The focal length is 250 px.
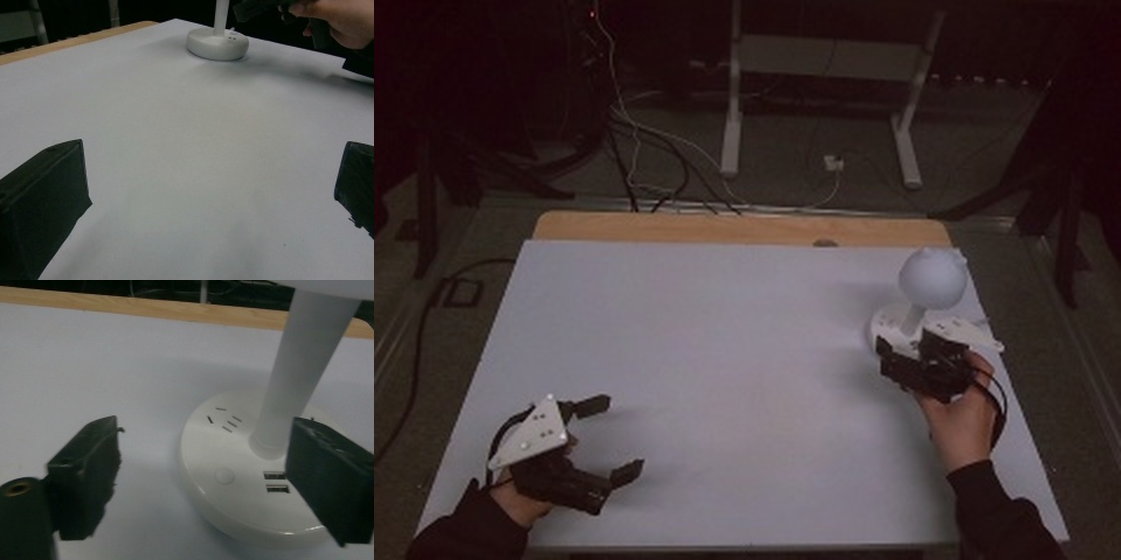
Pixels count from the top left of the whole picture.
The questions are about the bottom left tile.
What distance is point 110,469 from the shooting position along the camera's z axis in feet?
0.292

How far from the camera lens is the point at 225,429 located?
180 mm

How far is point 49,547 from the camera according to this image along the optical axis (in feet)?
0.155

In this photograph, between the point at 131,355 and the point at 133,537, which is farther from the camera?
the point at 131,355

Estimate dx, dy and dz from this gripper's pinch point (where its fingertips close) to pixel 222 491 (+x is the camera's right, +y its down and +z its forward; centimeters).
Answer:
(1.7, 3.4, 3.8)

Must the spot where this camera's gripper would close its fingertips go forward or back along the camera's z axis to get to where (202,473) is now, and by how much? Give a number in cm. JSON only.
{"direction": "forward", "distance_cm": 4.6}

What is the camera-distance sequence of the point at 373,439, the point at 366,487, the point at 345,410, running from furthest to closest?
the point at 345,410 > the point at 373,439 > the point at 366,487

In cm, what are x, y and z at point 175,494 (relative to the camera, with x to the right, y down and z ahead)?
(-0.8, 5.3, 18.0)

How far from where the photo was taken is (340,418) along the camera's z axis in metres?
0.232

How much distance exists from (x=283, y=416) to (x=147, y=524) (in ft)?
0.356

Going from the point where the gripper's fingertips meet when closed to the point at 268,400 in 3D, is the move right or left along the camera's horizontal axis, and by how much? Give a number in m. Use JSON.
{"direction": "right", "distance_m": 0.040}

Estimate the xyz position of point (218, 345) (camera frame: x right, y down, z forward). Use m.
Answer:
(0.036, -0.088, 0.301)

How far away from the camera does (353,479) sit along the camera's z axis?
6.8 centimetres

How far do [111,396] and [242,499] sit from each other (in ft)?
0.517

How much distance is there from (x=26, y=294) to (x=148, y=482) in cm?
40.3

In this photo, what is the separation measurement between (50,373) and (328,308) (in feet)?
0.841

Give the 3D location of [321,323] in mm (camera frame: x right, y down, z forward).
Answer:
(54, -38, 103)

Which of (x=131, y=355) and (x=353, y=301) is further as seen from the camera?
(x=131, y=355)

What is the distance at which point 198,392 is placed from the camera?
248mm

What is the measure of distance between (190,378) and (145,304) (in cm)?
20.7

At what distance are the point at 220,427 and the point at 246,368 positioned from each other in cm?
11.9

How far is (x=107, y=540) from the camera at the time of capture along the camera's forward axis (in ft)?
0.519

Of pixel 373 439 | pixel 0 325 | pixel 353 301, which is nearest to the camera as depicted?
pixel 353 301

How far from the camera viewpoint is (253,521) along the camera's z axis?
0.458 ft

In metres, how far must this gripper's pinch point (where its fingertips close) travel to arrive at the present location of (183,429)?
0.068

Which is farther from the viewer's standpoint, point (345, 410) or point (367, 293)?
point (345, 410)

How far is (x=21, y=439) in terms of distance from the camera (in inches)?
8.13
